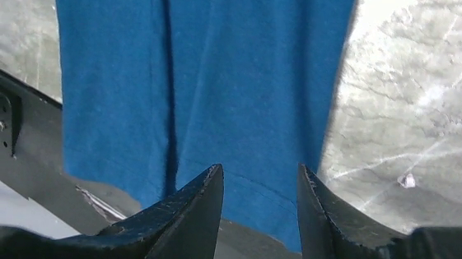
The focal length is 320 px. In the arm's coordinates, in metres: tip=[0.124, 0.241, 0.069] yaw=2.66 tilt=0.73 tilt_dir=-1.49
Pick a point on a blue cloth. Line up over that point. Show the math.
Blue cloth: at (202, 42)
Spot straight below the gripper: (298, 142)
Gap right in the picture ≈ -0.070 m
Gap up in the picture ≈ 0.058 m
Picture right, in the arm's axes = (cos(yaw), sin(yaw)) = (cos(2.66), sin(2.66)) = (-0.886, 0.463)
Picture up, in the arm's axes = (-sin(yaw), cos(yaw)) = (-0.463, -0.886)
Move = gap right * picture right + gap up * picture up = -0.070 * (-0.886, 0.463) + 0.058 * (-0.463, -0.886) = (0.035, -0.084) m
Target = tip + move = (0.124, 0.241) + (0.035, -0.084) = (0.159, 0.157) m
Length of the move = sqrt(0.035^2 + (-0.084)^2) = 0.091 m
Already lined up (within 0.02 m)? 0.091 >= 0.02, so no
